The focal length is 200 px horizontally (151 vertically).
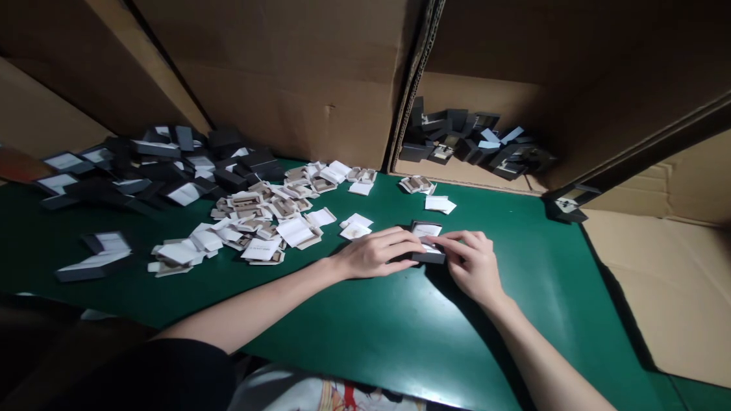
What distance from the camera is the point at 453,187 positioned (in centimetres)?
44.2

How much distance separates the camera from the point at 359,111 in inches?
13.02

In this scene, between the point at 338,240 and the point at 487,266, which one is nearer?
the point at 487,266

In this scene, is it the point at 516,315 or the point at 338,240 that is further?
the point at 338,240

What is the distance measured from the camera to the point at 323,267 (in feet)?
0.899

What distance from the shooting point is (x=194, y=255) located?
10.90 inches

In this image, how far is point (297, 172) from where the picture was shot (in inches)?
16.40

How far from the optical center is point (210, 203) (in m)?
0.396

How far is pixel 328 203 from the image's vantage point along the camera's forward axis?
391 mm

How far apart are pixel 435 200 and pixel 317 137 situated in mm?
280

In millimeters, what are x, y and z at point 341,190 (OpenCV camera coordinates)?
(-48, -38, 413)

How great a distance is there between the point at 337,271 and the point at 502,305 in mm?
211

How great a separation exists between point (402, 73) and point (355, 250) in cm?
31.5

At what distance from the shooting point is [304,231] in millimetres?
324

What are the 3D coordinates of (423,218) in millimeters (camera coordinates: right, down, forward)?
(109, 33, 383)

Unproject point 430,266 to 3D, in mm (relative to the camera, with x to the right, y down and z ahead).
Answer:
(98, 124, 305)

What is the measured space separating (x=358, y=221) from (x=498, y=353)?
29.9 centimetres

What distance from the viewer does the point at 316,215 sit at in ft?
1.204

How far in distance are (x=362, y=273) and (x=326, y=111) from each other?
0.335 m

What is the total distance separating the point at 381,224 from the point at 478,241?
6.14 inches
